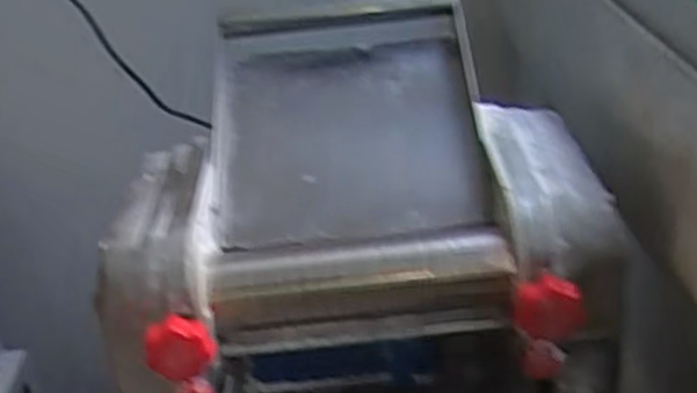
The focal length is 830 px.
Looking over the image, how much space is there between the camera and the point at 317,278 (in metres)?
0.589

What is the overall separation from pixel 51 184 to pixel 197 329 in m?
0.651

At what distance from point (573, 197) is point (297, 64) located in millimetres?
324

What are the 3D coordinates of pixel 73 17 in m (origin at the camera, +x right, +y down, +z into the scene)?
(-0.289, -0.188, 0.879)

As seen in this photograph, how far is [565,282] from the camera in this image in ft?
1.801

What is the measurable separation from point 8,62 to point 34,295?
391 millimetres

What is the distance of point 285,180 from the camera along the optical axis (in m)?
0.710

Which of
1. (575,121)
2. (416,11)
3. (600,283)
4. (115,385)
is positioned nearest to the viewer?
(600,283)

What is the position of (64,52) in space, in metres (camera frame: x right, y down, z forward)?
(-0.316, -0.160, 0.929)

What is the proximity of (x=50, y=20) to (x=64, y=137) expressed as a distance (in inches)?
7.31

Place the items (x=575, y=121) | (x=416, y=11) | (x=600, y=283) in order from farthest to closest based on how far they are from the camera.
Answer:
(x=416, y=11) → (x=575, y=121) → (x=600, y=283)

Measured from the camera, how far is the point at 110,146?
1.008 metres

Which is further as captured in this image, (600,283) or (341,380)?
(341,380)

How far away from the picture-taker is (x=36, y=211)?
3.769 feet

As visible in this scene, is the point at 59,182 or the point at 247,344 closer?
the point at 247,344

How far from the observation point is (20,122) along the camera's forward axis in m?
1.062

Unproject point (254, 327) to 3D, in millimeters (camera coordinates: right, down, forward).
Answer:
(-69, 97, 608)

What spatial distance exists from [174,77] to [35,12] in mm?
176

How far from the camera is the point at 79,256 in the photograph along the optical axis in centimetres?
117.0

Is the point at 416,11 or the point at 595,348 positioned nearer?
the point at 595,348

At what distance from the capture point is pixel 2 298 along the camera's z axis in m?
1.235

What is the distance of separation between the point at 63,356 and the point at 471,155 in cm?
79.9

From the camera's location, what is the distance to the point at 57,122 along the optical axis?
1.029 metres
